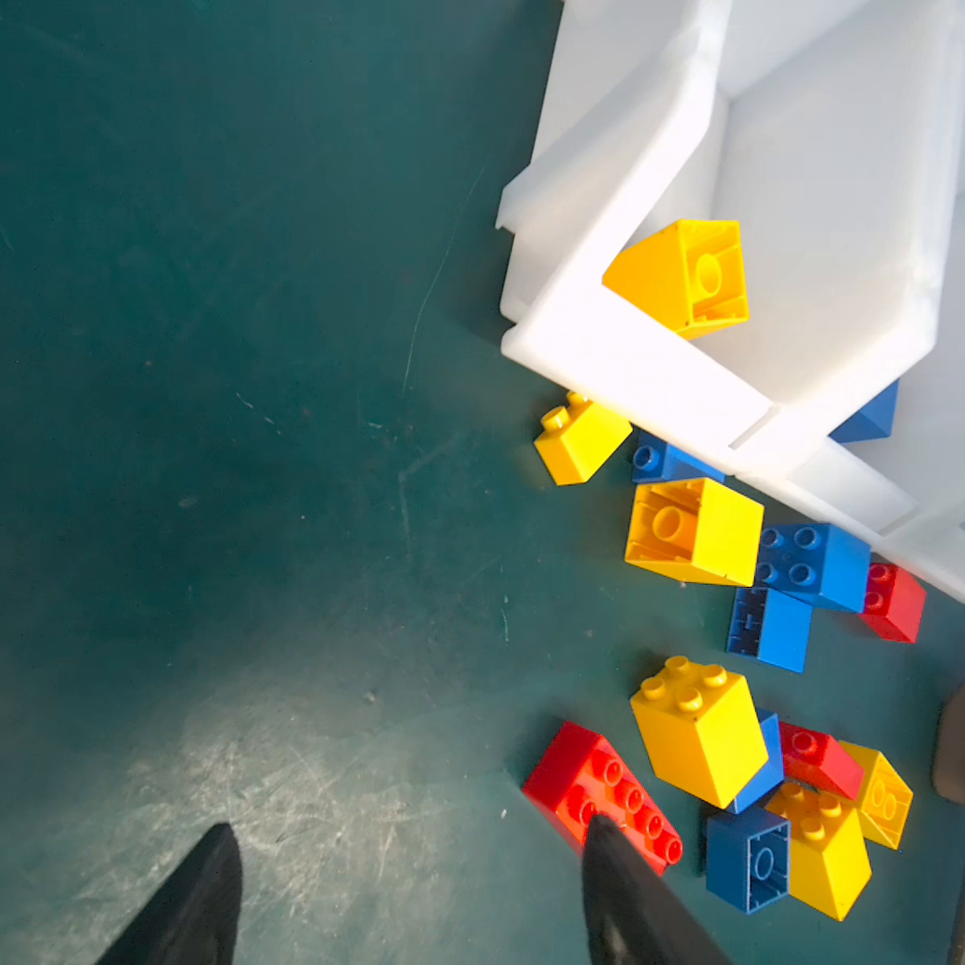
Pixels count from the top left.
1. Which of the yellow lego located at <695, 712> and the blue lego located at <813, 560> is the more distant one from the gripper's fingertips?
The blue lego.
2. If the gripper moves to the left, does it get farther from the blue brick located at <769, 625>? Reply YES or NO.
YES.
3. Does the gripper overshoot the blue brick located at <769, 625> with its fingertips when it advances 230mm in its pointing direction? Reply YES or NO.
YES.
